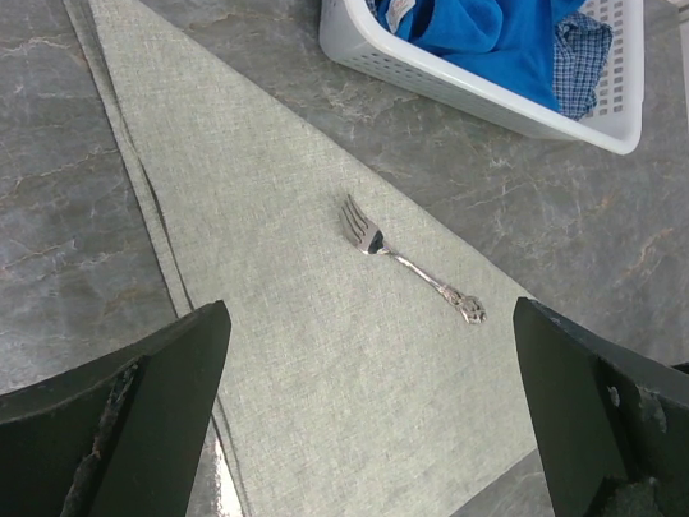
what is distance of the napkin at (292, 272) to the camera 37.9 centimeters.
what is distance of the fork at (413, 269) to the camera 43.9 centimeters.
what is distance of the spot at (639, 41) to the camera 48.2 centimeters.
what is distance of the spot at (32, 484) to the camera 6.8 centimeters.
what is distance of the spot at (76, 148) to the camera 31.0 centimeters.
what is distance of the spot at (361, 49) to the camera 35.1 centimeters.
